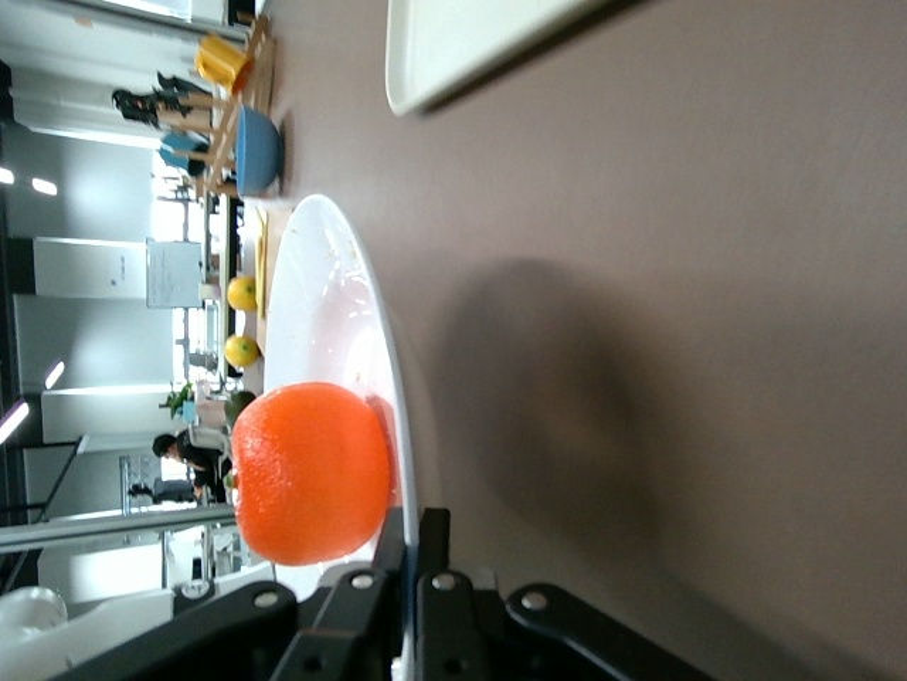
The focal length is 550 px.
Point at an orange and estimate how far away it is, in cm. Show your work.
Pixel: (309, 446)
Opposite edges: (308, 383), (316, 560)
Span in the image = √((316 - 308)² + (560 - 383)²) = 177 px
True span ≈ 6.4 cm
Distance = focal length × true span / span in the image = 550 × 6.4 / 177 = 19.9 cm
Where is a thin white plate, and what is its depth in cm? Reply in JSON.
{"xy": [445, 43], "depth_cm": 30.6}
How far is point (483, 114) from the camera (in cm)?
27.1
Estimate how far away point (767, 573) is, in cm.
13.9
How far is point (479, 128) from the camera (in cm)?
27.6
